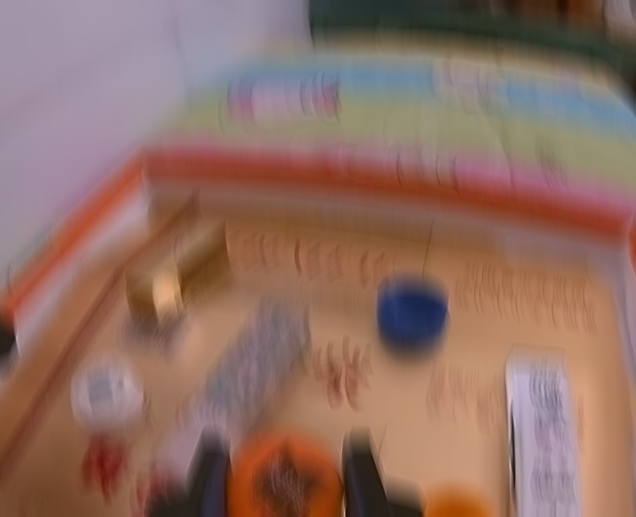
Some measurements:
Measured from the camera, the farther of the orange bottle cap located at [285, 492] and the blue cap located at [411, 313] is the blue cap.
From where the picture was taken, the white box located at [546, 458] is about 14.0 centimeters away.
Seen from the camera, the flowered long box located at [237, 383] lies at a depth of 16.1 centimeters.
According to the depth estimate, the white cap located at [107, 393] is 16.9 centimeters from the camera.
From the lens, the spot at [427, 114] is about 40.0 centimeters away.
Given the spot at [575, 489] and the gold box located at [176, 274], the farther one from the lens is the gold box located at [176, 274].
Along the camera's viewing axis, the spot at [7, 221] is 28.1 centimeters out.
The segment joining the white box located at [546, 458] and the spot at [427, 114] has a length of 32.5 centimeters.
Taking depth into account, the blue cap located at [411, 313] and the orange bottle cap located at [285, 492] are 11.1 centimeters apart.
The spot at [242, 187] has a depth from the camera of 28.3 centimeters.
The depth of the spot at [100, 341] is 20.4 centimeters.
